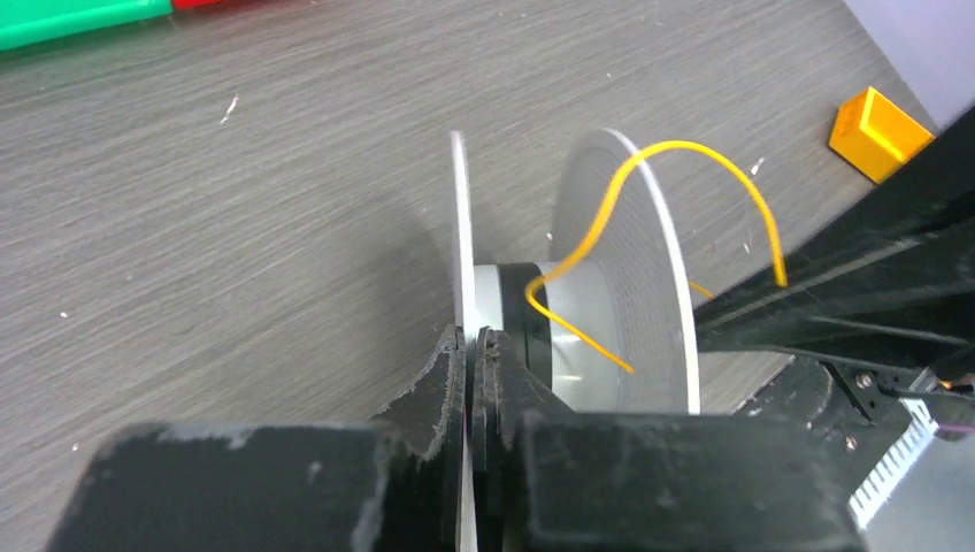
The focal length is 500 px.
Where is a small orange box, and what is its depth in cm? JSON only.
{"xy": [878, 132], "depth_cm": 51.7}
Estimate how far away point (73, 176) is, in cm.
29.5
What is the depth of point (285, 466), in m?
0.03
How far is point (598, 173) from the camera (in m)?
0.20
